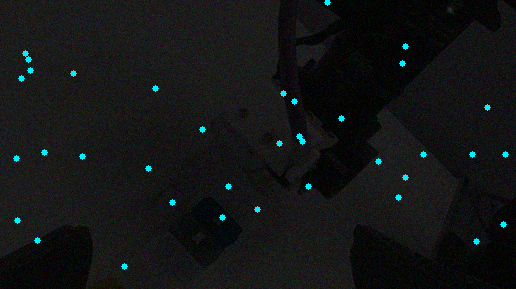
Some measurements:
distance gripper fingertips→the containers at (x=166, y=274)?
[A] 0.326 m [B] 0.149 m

B

